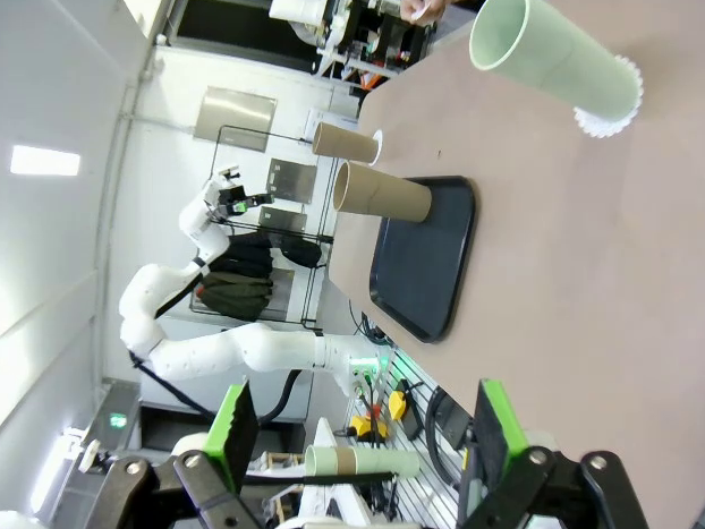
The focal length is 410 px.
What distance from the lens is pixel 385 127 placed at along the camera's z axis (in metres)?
0.997

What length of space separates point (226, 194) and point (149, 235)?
3.538 metres

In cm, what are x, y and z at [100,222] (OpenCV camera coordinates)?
(-261.9, -45.2, 371.2)

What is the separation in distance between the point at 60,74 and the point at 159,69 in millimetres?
2015

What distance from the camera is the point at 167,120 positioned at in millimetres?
4023

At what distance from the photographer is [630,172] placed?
1.053 ft

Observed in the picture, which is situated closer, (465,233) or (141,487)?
(141,487)

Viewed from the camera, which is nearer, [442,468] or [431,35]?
[442,468]

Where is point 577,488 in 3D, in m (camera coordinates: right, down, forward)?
(0.053, 0.053, 0.077)

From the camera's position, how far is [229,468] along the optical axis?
10.3 centimetres

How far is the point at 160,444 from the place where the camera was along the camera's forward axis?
185.96 inches

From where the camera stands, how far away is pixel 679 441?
0.228 metres

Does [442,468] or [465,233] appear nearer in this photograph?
[465,233]

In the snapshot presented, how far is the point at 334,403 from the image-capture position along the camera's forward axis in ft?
12.029

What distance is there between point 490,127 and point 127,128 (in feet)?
14.569

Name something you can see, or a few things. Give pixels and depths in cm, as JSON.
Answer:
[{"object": "mint cup", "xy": [551, 69], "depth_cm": 28.7}]

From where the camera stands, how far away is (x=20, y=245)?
2.087 m

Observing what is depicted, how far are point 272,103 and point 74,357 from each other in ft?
11.126
